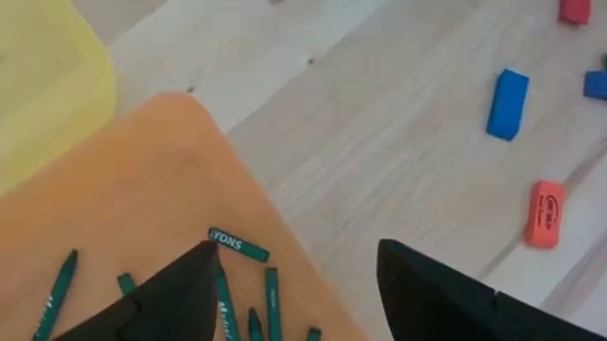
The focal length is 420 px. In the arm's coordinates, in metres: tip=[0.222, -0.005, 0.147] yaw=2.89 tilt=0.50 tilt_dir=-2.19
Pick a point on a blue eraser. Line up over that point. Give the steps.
Blue eraser: at (513, 82)
Going straight down, the gripper lands at: (231, 247)
Offset right in the image ≈ 0.205 m
Offset up in the image ≈ 0.119 m
Image right, in the arm's axes = (cos(yaw), sin(yaw)) = (cos(2.89), sin(2.89)) = (-0.969, 0.249)
Image up, in the arm's axes = (-sin(yaw), cos(yaw)) = (-0.249, -0.969)
Move = offset right × image right + offset up × image up = 0.205 × (-0.969, 0.249) + 0.119 × (-0.249, -0.969) = (-0.228, -0.064) m
New position = tip + move = (0.222, -0.005) + (-0.228, -0.064) = (-0.006, -0.069) m
Length of the move = √((-0.228)² + (-0.064)²) = 0.237 m
Lined up before the move (within 0.02 m)? 0.237 ≥ 0.02, so no
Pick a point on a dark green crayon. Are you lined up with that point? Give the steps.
Dark green crayon: at (242, 247)
Going straight down, the gripper lands at: (231, 247)
Offset right in the image ≈ 0.006 m
Offset up in the image ≈ 0.000 m
Image right, in the arm's axes = (cos(yaw), sin(yaw)) = (cos(2.89), sin(2.89)) = (-0.969, 0.249)
Image up, in the arm's axes = (-sin(yaw), cos(yaw)) = (-0.249, -0.969)
Move = offset right × image right + offset up × image up = 0.006 × (-0.969, 0.249) + 0.000 × (-0.249, -0.969) = (-0.006, 0.001) m
New position = tip + move = (0.222, -0.005) + (-0.006, 0.001) = (0.216, -0.004) m
Length of the move = √((-0.006)² + 0.001²) = 0.006 m
Lined up (within 0.02 m)? 0.006 < 0.02, so yes
